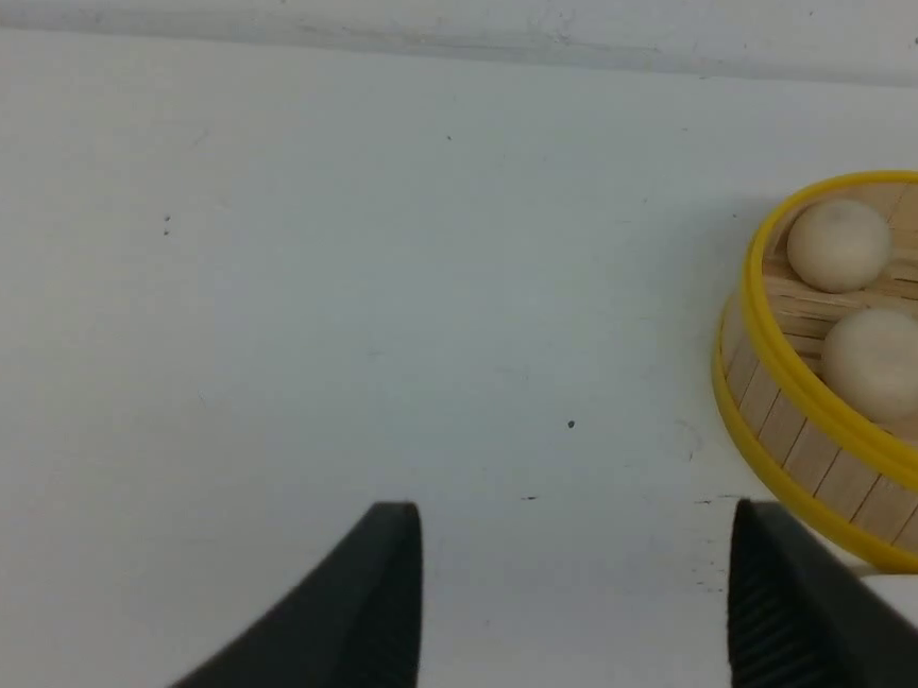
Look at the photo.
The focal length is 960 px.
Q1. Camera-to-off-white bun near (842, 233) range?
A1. It's about 50.0 cm away.

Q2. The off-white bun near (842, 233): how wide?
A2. Probably around 5.3 cm.

